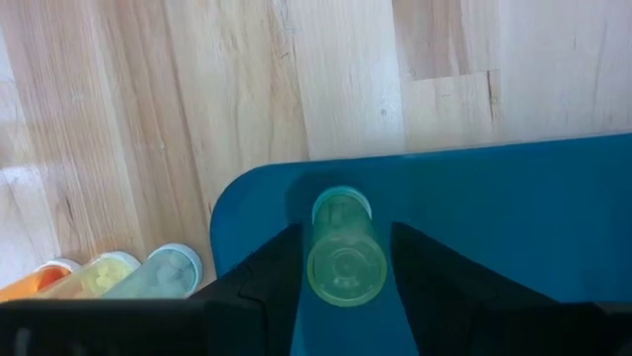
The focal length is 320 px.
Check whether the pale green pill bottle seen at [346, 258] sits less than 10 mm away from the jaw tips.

no

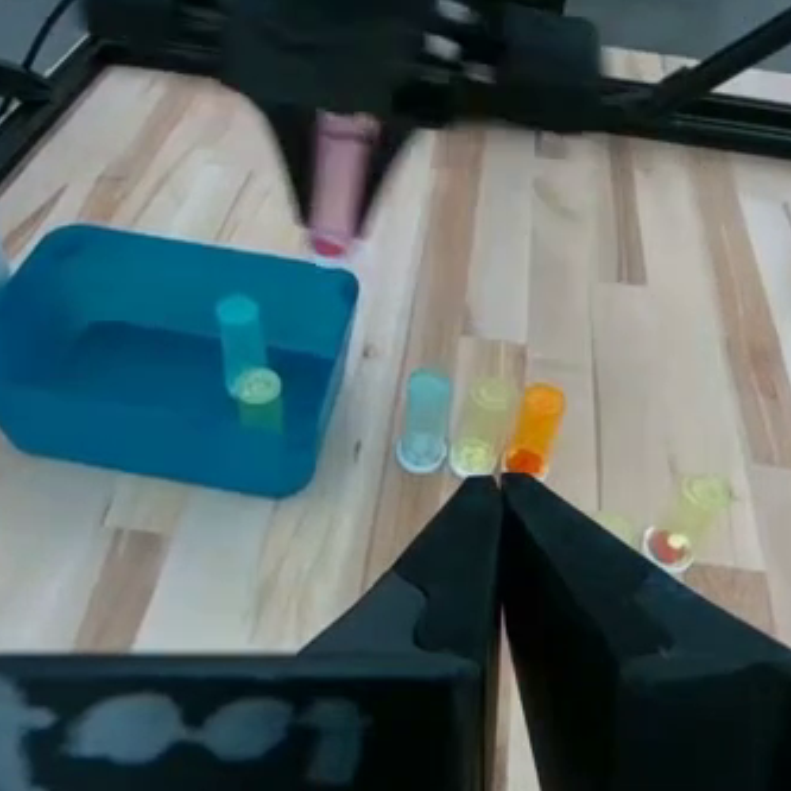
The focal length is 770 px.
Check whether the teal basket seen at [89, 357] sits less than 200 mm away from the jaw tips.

no

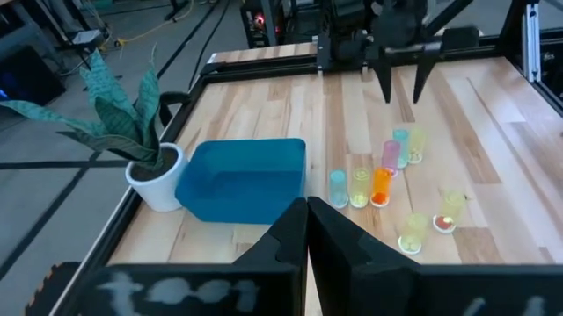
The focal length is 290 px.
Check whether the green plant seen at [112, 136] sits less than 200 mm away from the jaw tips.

no

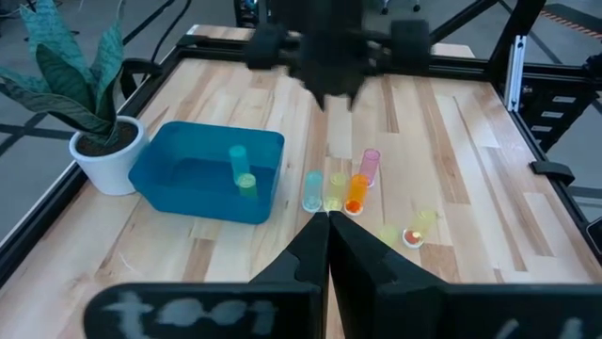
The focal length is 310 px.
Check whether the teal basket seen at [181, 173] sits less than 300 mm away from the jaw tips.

no

